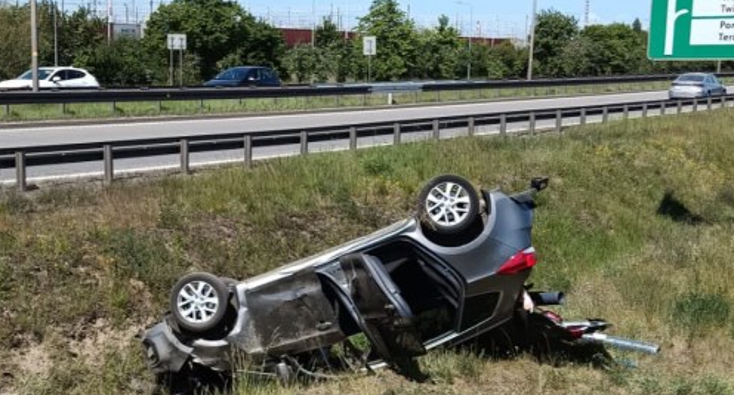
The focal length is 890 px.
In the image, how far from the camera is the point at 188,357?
7935 millimetres

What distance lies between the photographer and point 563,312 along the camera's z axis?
11.0 meters

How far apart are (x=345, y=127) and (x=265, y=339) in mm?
11279

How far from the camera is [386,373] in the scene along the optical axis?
762 centimetres

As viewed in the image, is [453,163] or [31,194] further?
[453,163]

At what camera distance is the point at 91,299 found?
10.0 m

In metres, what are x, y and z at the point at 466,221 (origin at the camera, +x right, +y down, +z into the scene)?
(0.85, 0.20, 7.77)

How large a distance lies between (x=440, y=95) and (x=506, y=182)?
2583 cm

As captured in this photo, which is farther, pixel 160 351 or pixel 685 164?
pixel 685 164

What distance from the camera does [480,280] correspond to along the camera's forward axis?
755 cm

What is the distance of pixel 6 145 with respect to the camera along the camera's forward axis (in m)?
18.0

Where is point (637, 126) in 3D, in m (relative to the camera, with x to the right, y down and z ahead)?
(8.01, -2.13, 27.35)

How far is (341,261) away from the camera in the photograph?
754 cm

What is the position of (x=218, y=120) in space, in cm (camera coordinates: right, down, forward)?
(-462, -239, 2742)

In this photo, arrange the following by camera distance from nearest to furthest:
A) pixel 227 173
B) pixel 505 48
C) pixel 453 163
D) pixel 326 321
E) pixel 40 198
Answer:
pixel 326 321 → pixel 40 198 → pixel 227 173 → pixel 453 163 → pixel 505 48

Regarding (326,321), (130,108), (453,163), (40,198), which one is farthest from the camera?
(130,108)

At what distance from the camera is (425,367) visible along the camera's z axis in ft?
25.5

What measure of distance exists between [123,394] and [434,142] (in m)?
12.0

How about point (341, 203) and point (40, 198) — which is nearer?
point (40, 198)

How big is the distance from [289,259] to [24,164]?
3.98 m

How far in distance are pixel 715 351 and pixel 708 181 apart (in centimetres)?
1585

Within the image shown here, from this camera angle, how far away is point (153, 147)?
14.3 m

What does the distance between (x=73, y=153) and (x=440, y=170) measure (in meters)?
7.52
